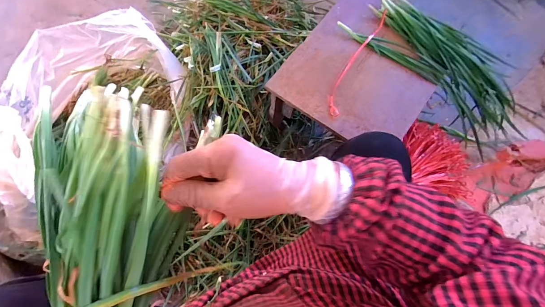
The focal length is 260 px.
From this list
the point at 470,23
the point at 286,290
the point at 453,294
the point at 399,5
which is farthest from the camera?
the point at 470,23

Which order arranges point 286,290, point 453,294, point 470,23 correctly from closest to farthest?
point 453,294
point 286,290
point 470,23

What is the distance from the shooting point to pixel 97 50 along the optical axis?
0.759m

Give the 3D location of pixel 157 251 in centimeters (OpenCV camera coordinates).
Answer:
(-11.2, 9.5, 25.1)

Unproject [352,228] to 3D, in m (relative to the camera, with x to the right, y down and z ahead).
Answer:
(0.067, 0.062, 0.214)

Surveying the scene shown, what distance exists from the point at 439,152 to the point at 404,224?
780mm

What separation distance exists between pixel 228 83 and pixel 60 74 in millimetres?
501

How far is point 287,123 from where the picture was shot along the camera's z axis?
2.886 feet

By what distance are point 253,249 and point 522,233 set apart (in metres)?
0.952

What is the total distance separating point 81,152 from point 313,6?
1190mm

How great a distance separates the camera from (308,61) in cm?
63.3

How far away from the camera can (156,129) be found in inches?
8.57

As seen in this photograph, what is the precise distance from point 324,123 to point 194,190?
1.362ft

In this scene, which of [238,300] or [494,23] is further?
[494,23]

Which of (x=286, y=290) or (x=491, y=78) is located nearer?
(x=286, y=290)

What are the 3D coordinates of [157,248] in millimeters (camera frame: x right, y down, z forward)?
(-112, 92, 251)

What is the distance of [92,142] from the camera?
0.739 feet

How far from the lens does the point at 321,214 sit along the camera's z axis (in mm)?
225

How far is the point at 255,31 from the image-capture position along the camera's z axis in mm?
808

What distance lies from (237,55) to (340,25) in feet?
0.966

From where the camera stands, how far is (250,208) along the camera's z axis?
0.211 metres

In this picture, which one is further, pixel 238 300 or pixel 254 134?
pixel 254 134

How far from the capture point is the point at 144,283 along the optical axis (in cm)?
24.4
